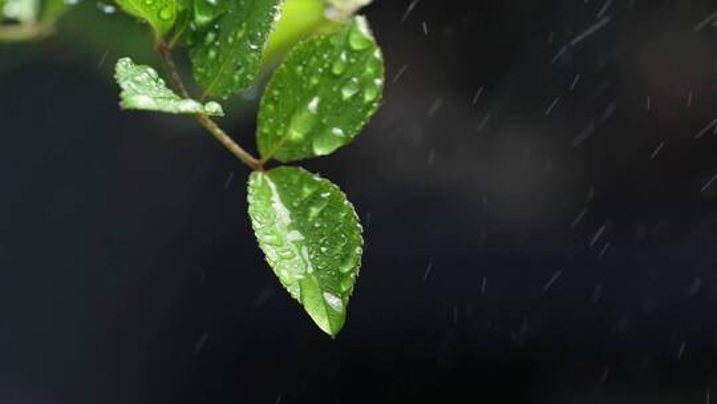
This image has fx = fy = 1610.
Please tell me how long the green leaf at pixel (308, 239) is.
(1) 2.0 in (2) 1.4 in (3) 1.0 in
2
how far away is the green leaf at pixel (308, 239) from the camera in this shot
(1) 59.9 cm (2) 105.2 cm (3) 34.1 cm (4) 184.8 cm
3
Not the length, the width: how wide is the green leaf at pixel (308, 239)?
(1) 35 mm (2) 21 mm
2
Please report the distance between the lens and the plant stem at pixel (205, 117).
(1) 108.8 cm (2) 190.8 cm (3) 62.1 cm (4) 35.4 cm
4
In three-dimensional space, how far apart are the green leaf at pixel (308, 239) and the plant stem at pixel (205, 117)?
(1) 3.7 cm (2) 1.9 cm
1
